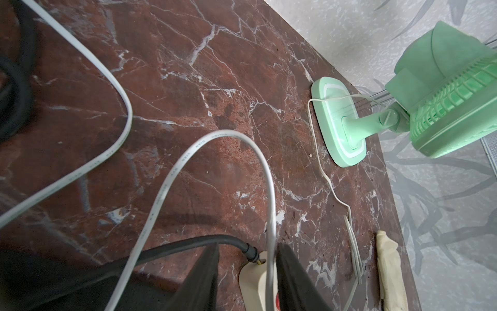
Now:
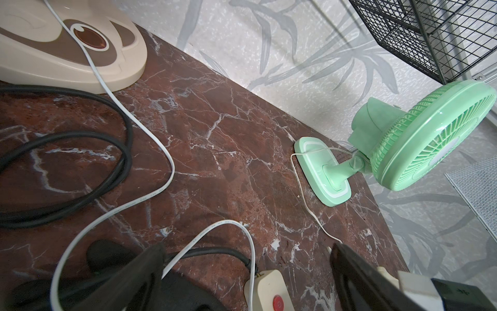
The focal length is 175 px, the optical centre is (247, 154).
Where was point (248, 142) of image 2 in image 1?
[253, 77]
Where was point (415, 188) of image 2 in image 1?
hidden
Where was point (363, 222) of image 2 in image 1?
[371, 183]
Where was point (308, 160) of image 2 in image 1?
[327, 109]
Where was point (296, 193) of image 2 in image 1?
[308, 152]
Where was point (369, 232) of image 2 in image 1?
[374, 194]
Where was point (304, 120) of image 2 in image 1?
[325, 54]
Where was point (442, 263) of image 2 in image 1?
[435, 225]
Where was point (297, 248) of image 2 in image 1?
[303, 219]
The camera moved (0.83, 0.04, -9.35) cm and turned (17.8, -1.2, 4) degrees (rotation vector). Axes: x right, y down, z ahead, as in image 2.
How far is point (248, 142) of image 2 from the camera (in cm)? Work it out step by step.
Same point in image 1: (253, 77)
Lens distortion: small
Corrected for the turn = (253, 77) rotated by (-17.8, 1.2, -4) degrees = (253, 135)
Shift in y = 135 - 142 = -7 px, too small to triangulate
Depth by eye ~ 37.4 cm
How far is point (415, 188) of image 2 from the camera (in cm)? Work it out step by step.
Same point in image 1: hidden, so can't triangulate
Depth by eye ~ 63.3 cm
